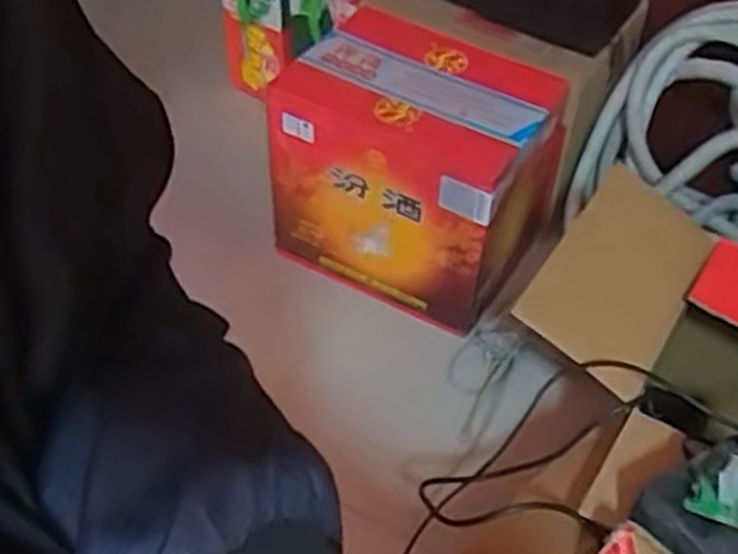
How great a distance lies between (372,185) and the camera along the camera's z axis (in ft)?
3.737

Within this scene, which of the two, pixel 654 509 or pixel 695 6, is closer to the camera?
pixel 654 509

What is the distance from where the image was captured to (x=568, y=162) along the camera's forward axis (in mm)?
1270

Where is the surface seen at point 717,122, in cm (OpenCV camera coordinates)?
(48.2, -21.3, 122.7)

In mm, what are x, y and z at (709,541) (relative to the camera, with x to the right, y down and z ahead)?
(251, 194, 629)

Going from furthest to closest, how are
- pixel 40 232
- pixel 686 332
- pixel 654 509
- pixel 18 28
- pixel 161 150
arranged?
pixel 686 332
pixel 654 509
pixel 161 150
pixel 40 232
pixel 18 28

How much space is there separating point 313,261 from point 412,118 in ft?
0.942

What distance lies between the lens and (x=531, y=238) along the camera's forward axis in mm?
1270

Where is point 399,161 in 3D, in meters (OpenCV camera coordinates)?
(0.038, -0.138, 1.093)

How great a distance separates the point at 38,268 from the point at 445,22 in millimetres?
1079

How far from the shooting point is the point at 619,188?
97.9cm

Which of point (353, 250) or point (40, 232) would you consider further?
point (353, 250)

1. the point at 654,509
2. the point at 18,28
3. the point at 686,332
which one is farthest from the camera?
the point at 686,332

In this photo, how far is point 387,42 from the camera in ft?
4.043

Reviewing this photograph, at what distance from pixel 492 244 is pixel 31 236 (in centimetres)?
97.0

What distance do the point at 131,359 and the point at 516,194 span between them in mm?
925

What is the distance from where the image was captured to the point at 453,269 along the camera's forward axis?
1.168m

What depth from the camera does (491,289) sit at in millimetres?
1245

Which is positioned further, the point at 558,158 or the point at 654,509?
the point at 558,158

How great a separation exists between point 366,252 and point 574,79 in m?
0.362

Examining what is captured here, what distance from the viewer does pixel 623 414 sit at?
836 mm

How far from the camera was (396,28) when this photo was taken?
48.21 inches

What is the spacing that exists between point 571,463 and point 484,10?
68.6 cm
